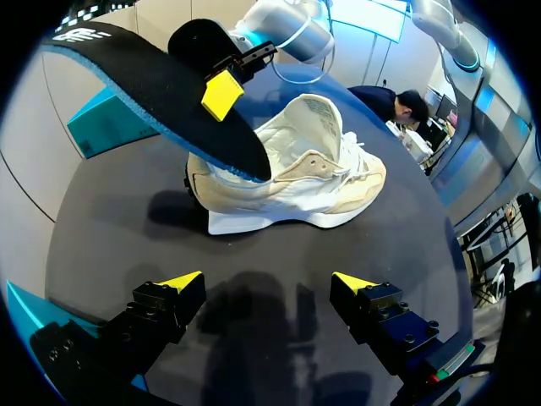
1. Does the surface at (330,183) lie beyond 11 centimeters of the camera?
Yes
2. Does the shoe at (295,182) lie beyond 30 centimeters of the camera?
No
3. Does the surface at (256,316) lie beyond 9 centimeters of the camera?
Yes
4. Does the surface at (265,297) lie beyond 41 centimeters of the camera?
No
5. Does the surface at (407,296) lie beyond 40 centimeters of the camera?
No
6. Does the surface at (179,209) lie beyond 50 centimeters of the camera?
No
